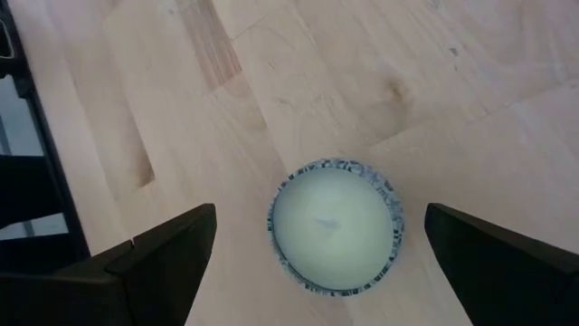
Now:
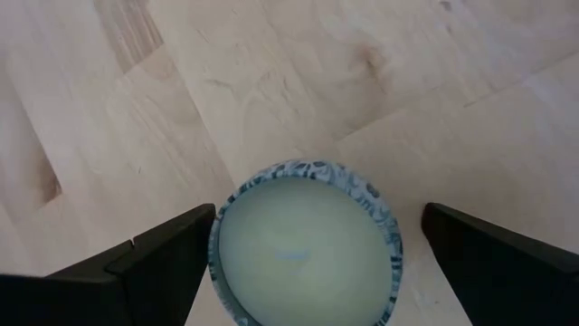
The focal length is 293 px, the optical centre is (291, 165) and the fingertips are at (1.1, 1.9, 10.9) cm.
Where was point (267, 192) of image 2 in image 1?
[315, 178]
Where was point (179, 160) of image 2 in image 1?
[247, 156]
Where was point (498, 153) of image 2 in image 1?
[491, 160]
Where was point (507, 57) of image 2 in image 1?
[498, 89]
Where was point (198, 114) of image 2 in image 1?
[264, 123]
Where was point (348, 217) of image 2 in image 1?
[368, 200]
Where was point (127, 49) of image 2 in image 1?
[213, 74]
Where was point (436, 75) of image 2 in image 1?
[445, 101]
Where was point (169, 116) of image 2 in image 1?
[242, 123]
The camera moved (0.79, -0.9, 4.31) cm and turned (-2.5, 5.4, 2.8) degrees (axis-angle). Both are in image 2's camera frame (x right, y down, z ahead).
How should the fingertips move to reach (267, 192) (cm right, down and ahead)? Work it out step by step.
Match in image 1: (315, 178)
Lens distortion: small
Corrected for the turn = (315, 178) rotated by (2.5, -5.4, -2.8) degrees = (288, 165)
Disparity in y = 165 - 192 = -27 px
Pixels from centre = 165 - 165 = 0 px
Depth = (focal length · move down - pixels from centre · move ahead) / disparity = (293 · (-0.9) - 0 · 4.31) / (-27) = (-263.7 - 0) / (-27) = -263.7 / (-27) = 9.8 cm
Right of the camera = (x - centre x) · depth / focal length = (267 - 291) · 9.8 / 293 = -0.8 cm
Down from the camera = (y - centre y) · depth / focal length = (192 - 165) · 9.8 / 293 = 0.9 cm
From the fingertips = (right, down, depth) - fingertips = (-0.8, 0.9, 9.8) - (1.1, 1.9, 10.9) = (-1.9, -1.0, -1.1) cm
Between the fingers? maybe
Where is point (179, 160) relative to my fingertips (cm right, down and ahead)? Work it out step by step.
Match in image 1: (247, 156)
Lens distortion: small
Corrected for the turn = (247, 156) rotated by (2.5, -5.4, -2.8) degrees = (217, 146)
Disparity in x = 217 - 179 = 38 px
Pixels from centre = 217 - 291 = -74 px
Depth = (focal length · move right - pixels from centre · move ahead) / disparity = (293 · 0.79 - (-74) · 4.31) / 38 = (231.47 - (-318.94)) / 38 = 550.41 / 38 = 14.5 cm
Right of the camera = (x - centre x) · depth / focal length = (179 - 291) · 14.5 / 293 = -5.5 cm
Down from the camera = (y - centre y) · depth / focal length = (160 - 165) · 14.5 / 293 = -0.2 cm
From the fingertips = (right, down, depth) - fingertips = (-5.5, -0.2, 14.5) - (1.1, 1.9, 10.9) = (-6.6, -2.1, 3.6) cm
Between the fingers? no
